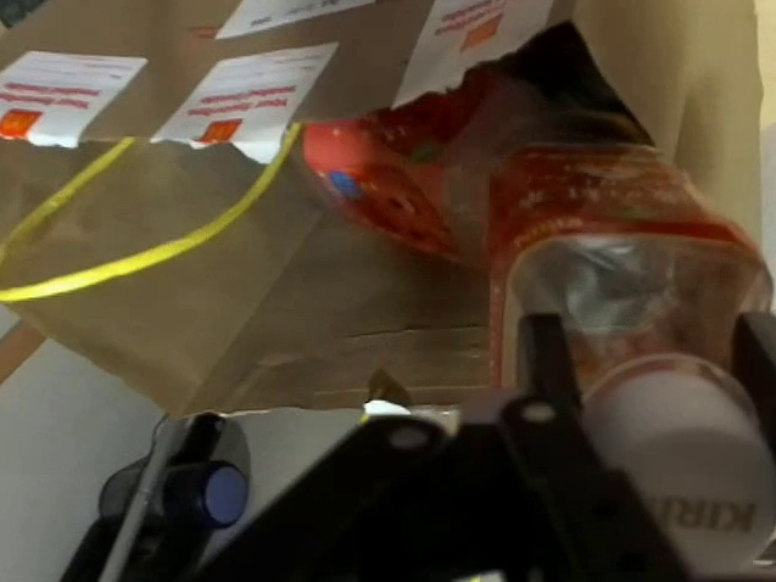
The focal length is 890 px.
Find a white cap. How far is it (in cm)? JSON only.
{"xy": [670, 421], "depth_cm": 14.4}
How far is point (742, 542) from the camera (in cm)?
14.4
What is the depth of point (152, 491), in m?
1.29
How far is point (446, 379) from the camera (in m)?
0.42
